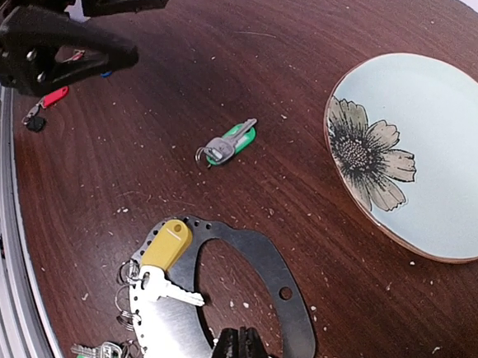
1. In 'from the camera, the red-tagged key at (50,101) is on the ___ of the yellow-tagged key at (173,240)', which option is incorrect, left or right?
Right.
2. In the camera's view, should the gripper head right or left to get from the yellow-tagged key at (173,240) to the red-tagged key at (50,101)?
Left.
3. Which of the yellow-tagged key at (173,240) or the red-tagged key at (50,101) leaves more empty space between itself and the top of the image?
The yellow-tagged key.
